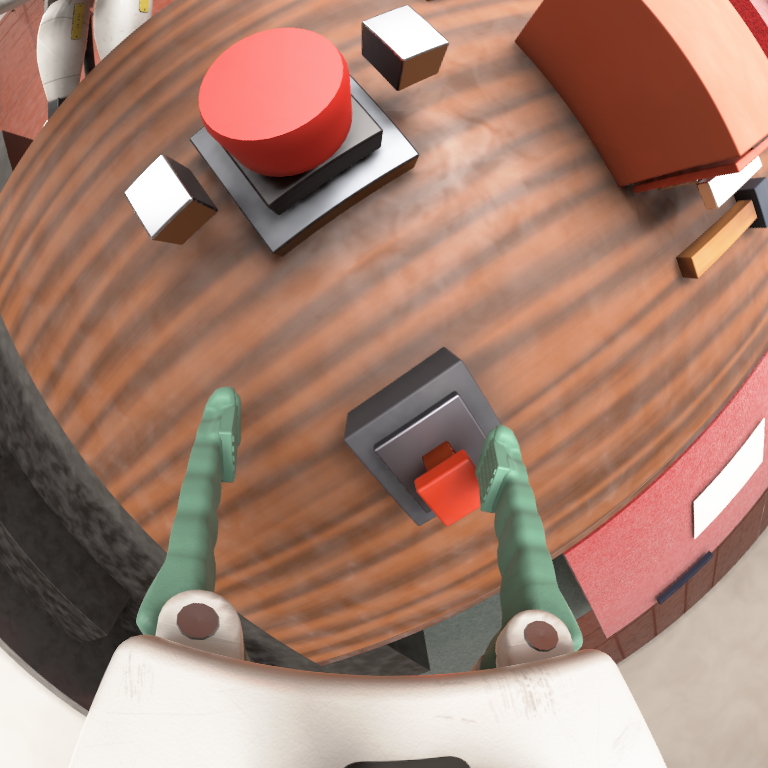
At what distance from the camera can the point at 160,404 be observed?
0.929 ft

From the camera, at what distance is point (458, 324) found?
10.97 inches

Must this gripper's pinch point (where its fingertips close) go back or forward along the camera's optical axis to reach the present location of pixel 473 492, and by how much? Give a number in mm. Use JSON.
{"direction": "forward", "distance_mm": 20}

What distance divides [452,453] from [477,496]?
1.31 inches

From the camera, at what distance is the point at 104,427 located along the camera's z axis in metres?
0.286

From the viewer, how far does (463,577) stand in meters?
0.359

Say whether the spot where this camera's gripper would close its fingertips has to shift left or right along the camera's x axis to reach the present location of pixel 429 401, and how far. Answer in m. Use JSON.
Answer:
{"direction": "right", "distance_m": 0.041}

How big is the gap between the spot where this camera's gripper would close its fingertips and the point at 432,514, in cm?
12.8

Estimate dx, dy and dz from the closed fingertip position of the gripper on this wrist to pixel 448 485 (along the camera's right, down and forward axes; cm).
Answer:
(4.7, 3.2, 1.7)

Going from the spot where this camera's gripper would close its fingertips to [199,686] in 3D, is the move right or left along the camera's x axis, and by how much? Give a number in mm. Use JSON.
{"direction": "left", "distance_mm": 18}

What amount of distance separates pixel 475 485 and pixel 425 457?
48 mm

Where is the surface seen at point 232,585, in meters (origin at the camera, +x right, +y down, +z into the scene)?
(-0.186, 0.247, 0.349)

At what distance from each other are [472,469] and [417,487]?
3.3 cm

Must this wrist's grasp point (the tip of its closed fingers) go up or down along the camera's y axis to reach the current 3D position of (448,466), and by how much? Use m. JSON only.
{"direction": "down", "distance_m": 0.021}

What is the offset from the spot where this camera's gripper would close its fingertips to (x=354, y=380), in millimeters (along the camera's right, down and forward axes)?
(-14, -29, 112)

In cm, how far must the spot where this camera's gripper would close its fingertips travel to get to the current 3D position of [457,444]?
8.8

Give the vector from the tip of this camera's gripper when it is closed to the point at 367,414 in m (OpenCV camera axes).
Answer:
(-0.002, -0.004, 0.081)

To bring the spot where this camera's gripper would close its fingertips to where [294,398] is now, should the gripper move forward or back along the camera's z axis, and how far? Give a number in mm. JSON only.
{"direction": "forward", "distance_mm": 114}

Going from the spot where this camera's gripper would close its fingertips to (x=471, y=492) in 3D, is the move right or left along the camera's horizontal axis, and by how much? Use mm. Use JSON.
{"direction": "right", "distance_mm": 62}

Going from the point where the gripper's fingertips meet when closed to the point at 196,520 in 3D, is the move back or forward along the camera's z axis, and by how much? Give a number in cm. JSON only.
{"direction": "back", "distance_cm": 9.2}
